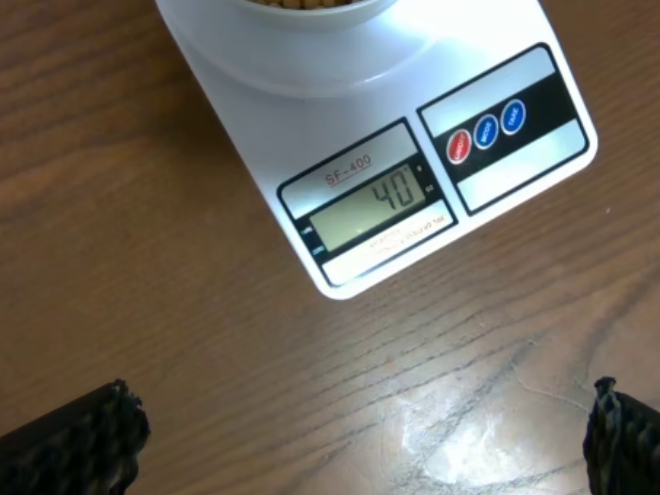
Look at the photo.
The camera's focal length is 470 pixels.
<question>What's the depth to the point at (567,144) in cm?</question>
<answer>21.4 cm</answer>
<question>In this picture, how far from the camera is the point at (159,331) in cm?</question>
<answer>24.5 cm</answer>
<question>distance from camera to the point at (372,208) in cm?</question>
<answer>21.8 cm</answer>
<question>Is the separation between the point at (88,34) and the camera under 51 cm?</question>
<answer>Yes</answer>
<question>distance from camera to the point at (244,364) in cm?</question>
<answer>24.4 cm</answer>
